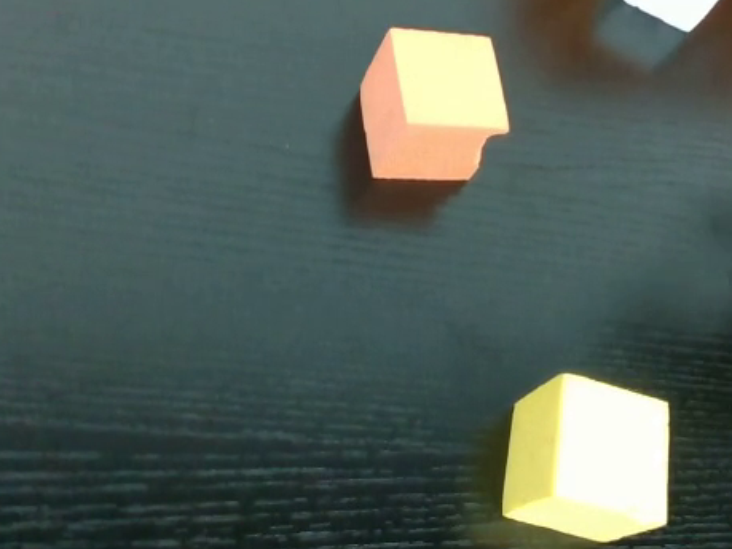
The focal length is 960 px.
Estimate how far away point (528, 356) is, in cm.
32.1
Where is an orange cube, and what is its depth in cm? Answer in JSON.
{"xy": [432, 102], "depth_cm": 30.6}
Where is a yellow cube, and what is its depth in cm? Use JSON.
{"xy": [589, 439], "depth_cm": 27.5}
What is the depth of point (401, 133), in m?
0.305
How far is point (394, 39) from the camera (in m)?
0.312
